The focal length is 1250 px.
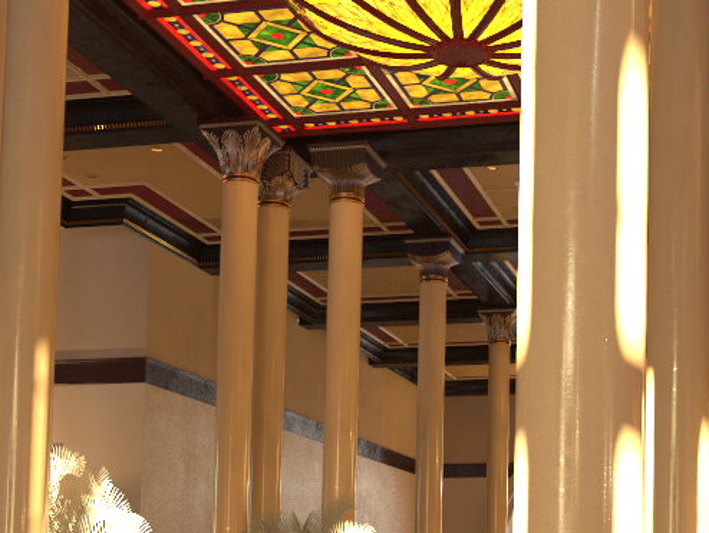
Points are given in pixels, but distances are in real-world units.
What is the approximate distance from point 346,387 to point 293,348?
895 centimetres

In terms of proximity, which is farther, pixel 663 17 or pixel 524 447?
pixel 663 17

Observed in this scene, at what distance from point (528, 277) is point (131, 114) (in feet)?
35.1

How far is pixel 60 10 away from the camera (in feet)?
27.6

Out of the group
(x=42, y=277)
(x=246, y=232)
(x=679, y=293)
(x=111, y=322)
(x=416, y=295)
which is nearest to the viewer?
(x=679, y=293)

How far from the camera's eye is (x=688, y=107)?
22.4 ft

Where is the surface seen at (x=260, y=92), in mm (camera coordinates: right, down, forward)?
(-916, -1643, 13093)

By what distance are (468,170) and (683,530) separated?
9238 mm

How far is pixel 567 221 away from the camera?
3294mm

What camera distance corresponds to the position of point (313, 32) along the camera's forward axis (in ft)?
37.3

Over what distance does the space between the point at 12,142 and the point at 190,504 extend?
1056 centimetres

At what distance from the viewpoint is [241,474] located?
40.7 feet

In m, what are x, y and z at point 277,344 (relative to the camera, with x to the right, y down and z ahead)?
(-0.80, 0.83, 13.51)

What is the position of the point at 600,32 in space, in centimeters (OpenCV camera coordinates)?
(64, -61, 341)

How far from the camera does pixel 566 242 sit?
328cm

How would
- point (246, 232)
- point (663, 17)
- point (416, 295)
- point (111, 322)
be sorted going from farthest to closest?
point (416, 295) → point (111, 322) → point (246, 232) → point (663, 17)

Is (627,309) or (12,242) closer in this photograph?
(627,309)

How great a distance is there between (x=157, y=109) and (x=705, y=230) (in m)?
7.47

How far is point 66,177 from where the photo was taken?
16.0 meters

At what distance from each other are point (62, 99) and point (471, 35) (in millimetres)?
3460

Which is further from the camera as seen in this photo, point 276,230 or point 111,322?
point 111,322

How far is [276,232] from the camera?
13.8 metres

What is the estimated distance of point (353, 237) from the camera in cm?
1352
